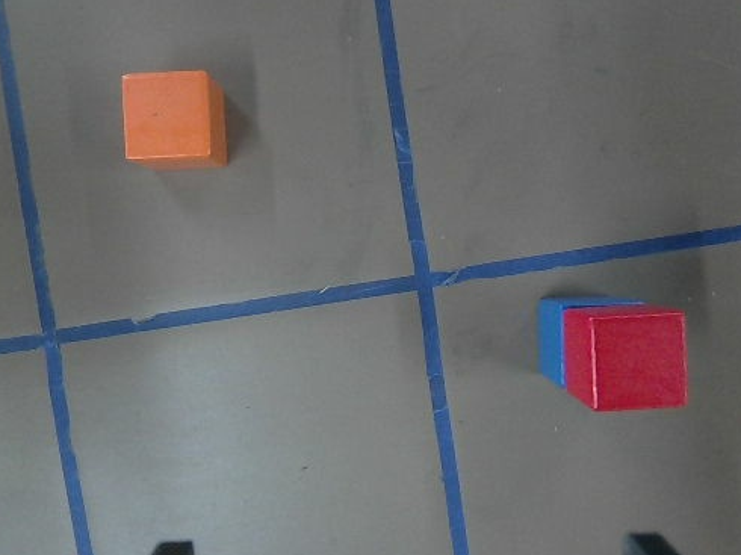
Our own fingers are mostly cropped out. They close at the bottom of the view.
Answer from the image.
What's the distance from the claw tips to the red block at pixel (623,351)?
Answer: Approximately 9.1 inches
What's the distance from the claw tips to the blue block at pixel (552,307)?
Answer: Approximately 11.3 inches
